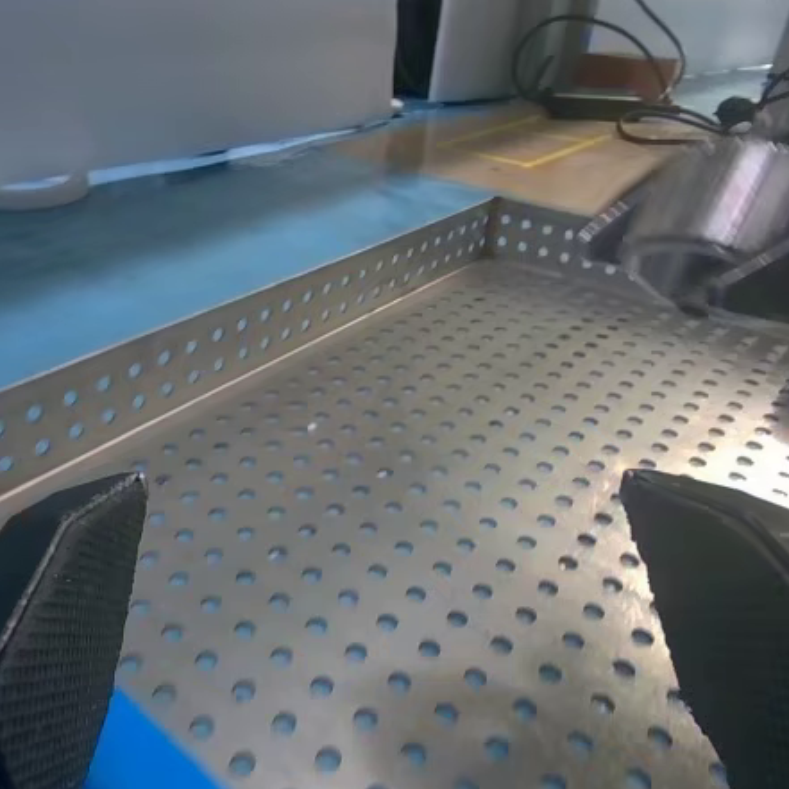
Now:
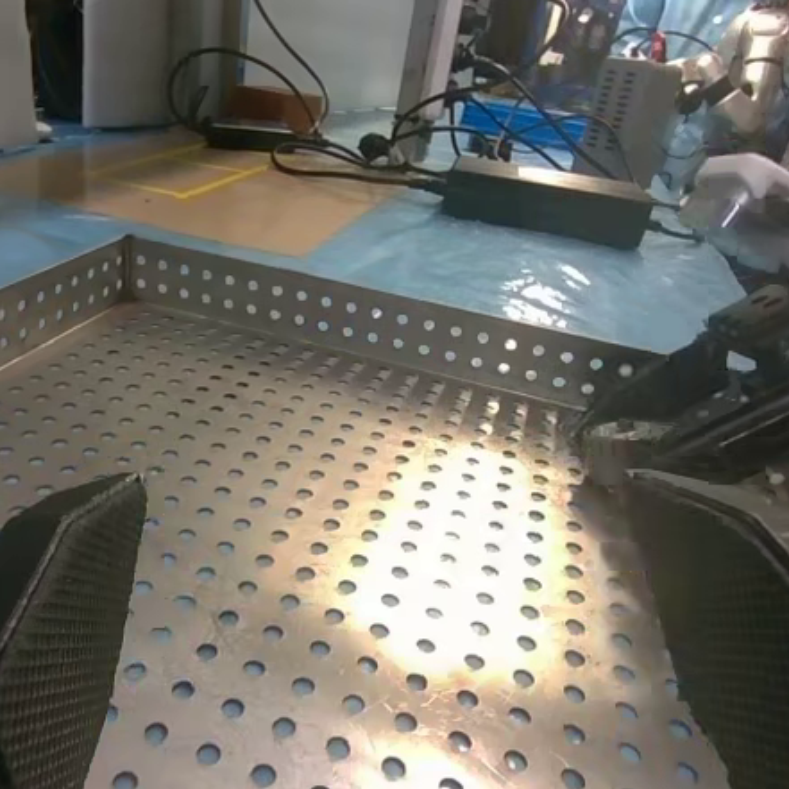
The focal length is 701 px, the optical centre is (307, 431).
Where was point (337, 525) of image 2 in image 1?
[701, 462]
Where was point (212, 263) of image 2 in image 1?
[575, 224]
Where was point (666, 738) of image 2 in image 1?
out of view
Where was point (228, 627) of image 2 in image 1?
[602, 523]
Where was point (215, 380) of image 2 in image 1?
[574, 330]
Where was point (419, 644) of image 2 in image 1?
hidden
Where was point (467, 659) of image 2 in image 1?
out of view
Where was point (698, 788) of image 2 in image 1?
out of view
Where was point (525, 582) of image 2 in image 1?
out of view
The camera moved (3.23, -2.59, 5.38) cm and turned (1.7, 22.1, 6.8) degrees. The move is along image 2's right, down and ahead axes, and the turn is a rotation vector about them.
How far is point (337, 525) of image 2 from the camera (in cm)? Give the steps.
Match in image 1: (701, 462)
Lens distortion: small
Without the rotation = (701, 462) rotated by (-1.7, -22.1, -6.8) degrees = (399, 452)
Disparity in y = 452 - 525 = -73 px
Pixels from centre = 452 - 431 = 21 px
Depth = (focal length * move down - pixels from centre * move ahead) / disparity = (701 * (-2.59) - 21 * 5.38) / (-73) = (-1815.59 - 112.98) / (-73) = -1928.57 / (-73) = 26.4 cm
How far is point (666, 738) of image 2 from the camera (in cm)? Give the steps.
Match in image 1: out of view, so can't triangulate
Depth by eye ~ 18.9 cm
